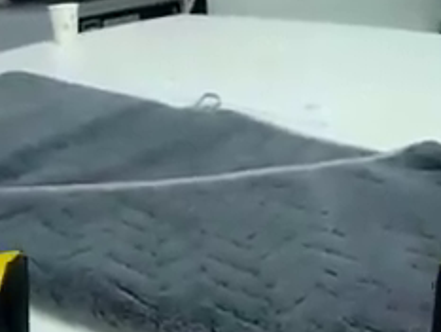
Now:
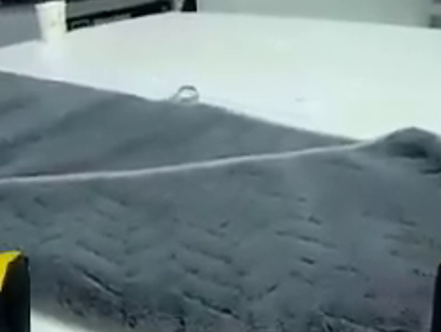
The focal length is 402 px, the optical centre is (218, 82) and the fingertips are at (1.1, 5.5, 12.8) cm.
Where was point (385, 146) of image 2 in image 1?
[404, 158]
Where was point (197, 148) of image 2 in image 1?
[220, 158]
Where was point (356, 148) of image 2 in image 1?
[376, 160]
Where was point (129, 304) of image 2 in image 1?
[162, 316]
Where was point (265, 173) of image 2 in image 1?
[290, 185]
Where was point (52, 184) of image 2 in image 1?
[77, 194]
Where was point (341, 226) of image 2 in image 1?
[363, 239]
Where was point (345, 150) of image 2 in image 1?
[365, 162]
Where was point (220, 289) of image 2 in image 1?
[250, 301]
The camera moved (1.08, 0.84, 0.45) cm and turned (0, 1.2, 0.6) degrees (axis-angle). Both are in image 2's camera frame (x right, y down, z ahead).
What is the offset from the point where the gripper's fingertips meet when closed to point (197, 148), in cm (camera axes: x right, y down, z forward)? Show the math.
In image 1: (220, 158)
Lens distortion: small
With the camera's turn undone = (220, 158) rotated by (0, -1.2, -0.6) degrees = (212, 158)
Disparity in x = 212 − 197 = 15 px
Pixels from centre = 212 − 218 = -6 px
Depth = (focal length × move right − pixels from centre × move ahead) ÷ disparity = (402 × 1.08 − (-6) × 0.45) ÷ 15 = (434.16 − (-2.7)) ÷ 15 = 436.86 ÷ 15 = 29.1 cm
Right of the camera = (x − centre x) × depth ÷ focal length = (197 − 218) × 29.1 ÷ 402 = -1.5 cm
Down from the camera = (y − centre y) × depth ÷ focal length = (148 − 82) × 29.1 ÷ 402 = 4.8 cm
From the fingertips = (right, down, depth) − fingertips = (-1.5, 4.8, 29.1) − (1.1, 5.5, 12.8) = (-2.6, -0.7, 16.3) cm
Would the fingertips close on that exact spot? no
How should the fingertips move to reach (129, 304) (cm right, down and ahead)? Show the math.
In image 1: (162, 316)
Lens distortion: too large to triangulate
Estimated depth ≈ 14.3 cm
Right of the camera ≈ -3.6 cm
Down from the camera ≈ 9.0 cm
From the fingertips = (right, down, depth) − fingertips = (-3.6, 9.0, 14.3) − (1.1, 5.5, 12.8) = (-4.7, 3.5, 1.5) cm
Would the fingertips close on that exact spot? no
